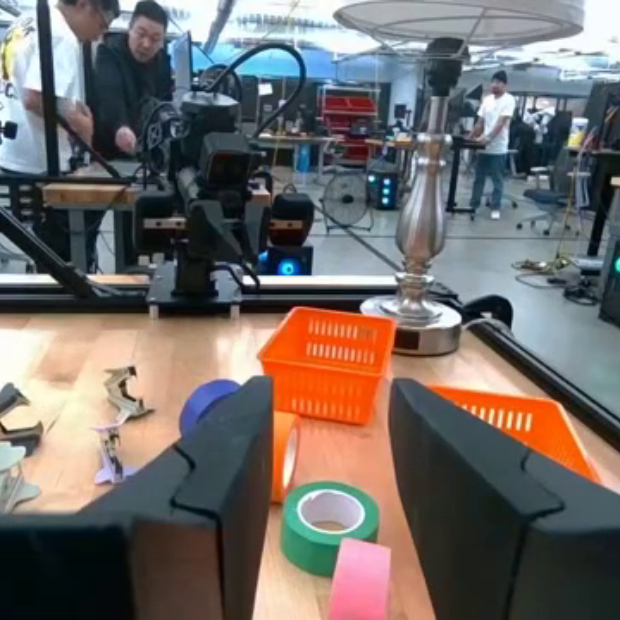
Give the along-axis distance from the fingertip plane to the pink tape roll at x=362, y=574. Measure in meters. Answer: approximately 0.103 meters
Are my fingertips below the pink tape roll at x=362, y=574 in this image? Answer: no
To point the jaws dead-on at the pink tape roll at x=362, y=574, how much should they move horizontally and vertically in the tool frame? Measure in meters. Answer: right: 0.025 meters, then down: 0.150 meters
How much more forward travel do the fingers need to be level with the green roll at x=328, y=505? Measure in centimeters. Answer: approximately 20.2 centimeters
